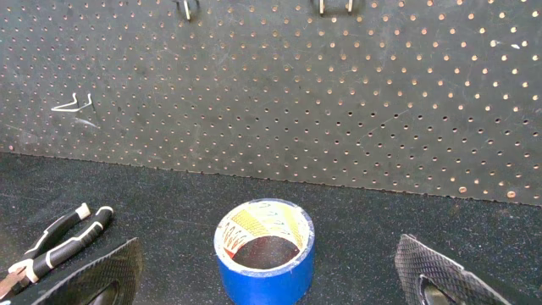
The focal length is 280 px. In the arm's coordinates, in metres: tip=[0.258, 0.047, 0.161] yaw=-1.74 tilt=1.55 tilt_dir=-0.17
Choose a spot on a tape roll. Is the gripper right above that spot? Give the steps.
Tape roll: pixel (264, 249)
Going straight down, the gripper lands: below the image
Offset right in the image ≈ -0.014 m
Offset up in the image ≈ 0.133 m
Image right, in the arm's axes = (cos(yaw), sin(yaw)) = (cos(-1.74), sin(-1.74)) = (-0.168, -0.986)
Image up, in the arm's axes = (-sin(yaw), cos(yaw)) = (0.986, -0.168)
Move = offset right × image right + offset up × image up = -0.014 × (-0.168, -0.986) + 0.133 × (0.986, -0.168) = (0.133, -0.009) m
New position = tip + move = (0.258, 0.047) + (0.133, -0.009) = (0.391, 0.038) m
Distance to move = √(0.133² + (-0.009)²) = 0.133 m
Lined up (within 0.02 m)? 0.133 ≥ 0.02, so no
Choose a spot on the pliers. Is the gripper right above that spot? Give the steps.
Pliers: pixel (54, 250)
Going straight down, the gripper lands: below the image
Offset right in the image ≈ -0.232 m
Offset up in the image ≈ 0.126 m
Image right, in the arm's axes = (cos(yaw), sin(yaw)) = (cos(-1.74), sin(-1.74)) = (-0.168, -0.986)
Image up, in the arm's axes = (-sin(yaw), cos(yaw)) = (0.986, -0.168)
Move = offset right × image right + offset up × image up = -0.232 × (-0.168, -0.986) + 0.126 × (0.986, -0.168) = (0.163, 0.208) m
New position = tip + move = (0.258, 0.047) + (0.163, 0.208) = (0.421, 0.255) m
Distance to move = √(0.163² + 0.208²) = 0.264 m
Lined up (within 0.02 m)? 0.264 ≥ 0.02, so no
